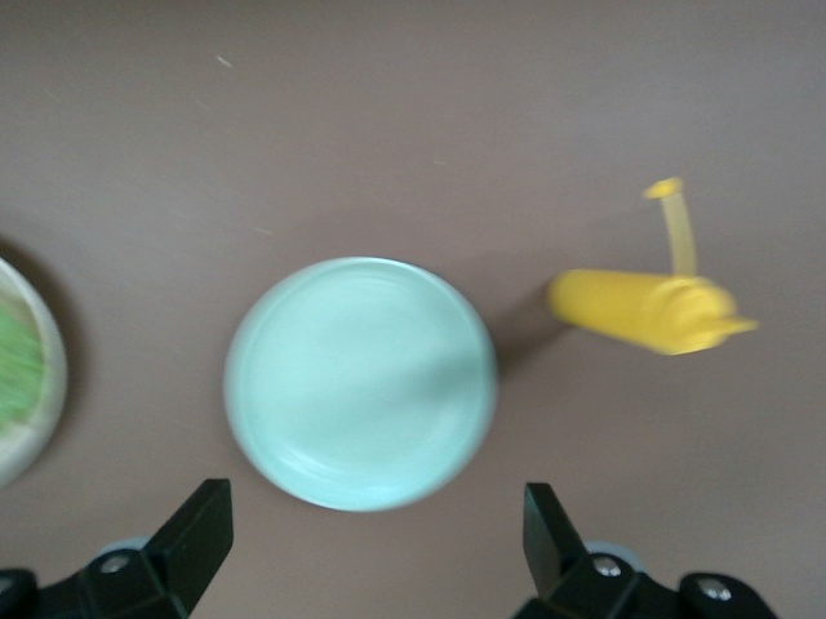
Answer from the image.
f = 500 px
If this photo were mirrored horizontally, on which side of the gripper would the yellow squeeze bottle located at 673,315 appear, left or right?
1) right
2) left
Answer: 2
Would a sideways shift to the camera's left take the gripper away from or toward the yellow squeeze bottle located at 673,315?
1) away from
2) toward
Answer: 1
